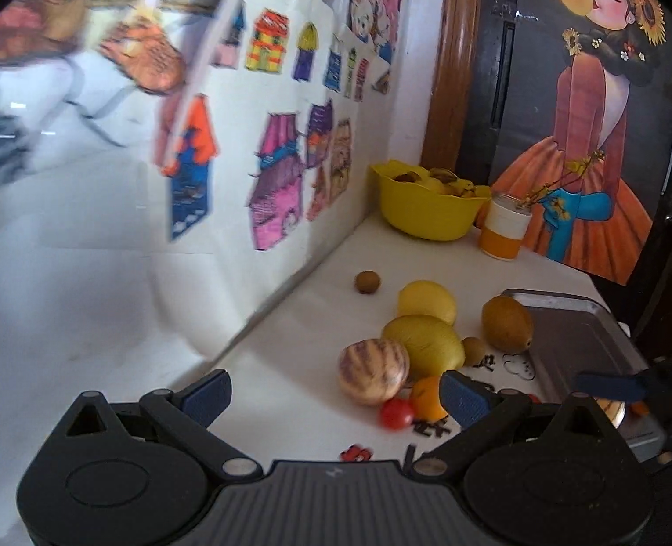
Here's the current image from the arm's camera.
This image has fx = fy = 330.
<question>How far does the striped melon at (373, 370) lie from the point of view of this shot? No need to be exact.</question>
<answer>around 8 inches</answer>
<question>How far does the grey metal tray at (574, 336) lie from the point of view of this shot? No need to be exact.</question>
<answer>around 13 inches</answer>
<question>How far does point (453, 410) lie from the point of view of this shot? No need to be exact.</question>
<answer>around 4 inches</answer>
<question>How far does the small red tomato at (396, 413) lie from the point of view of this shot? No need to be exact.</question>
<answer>around 8 inches</answer>
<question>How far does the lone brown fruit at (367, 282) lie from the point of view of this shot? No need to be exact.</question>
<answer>around 14 inches</answer>
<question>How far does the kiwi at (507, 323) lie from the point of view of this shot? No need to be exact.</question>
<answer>around 11 inches</answer>
